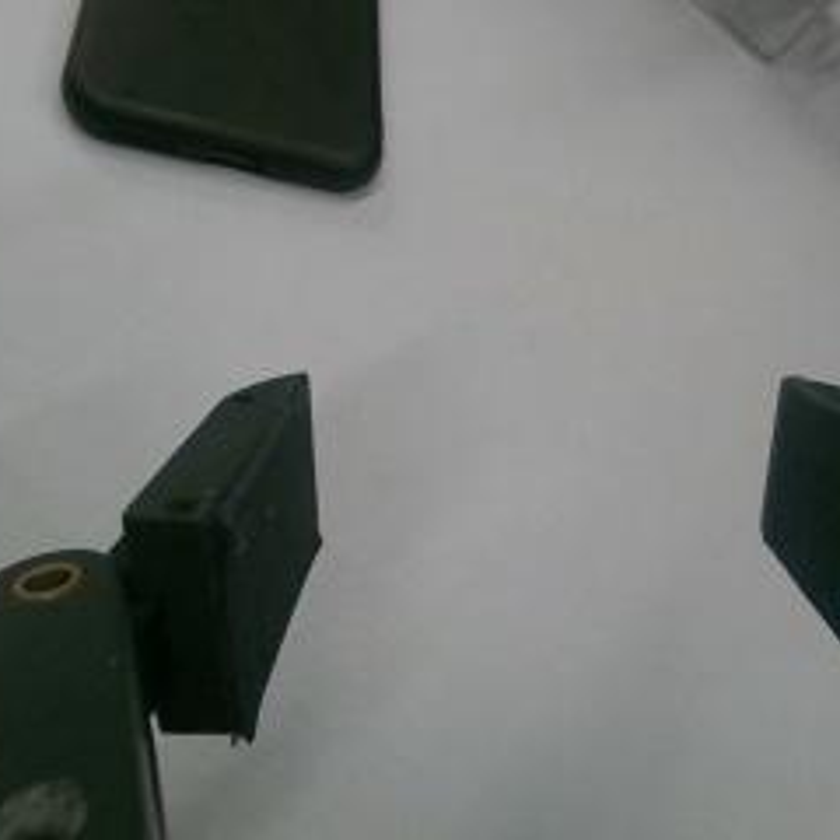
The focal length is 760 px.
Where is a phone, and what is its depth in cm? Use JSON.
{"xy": [232, 82], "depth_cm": 19.2}
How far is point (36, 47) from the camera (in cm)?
18.6
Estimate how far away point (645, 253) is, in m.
0.241
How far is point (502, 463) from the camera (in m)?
0.185
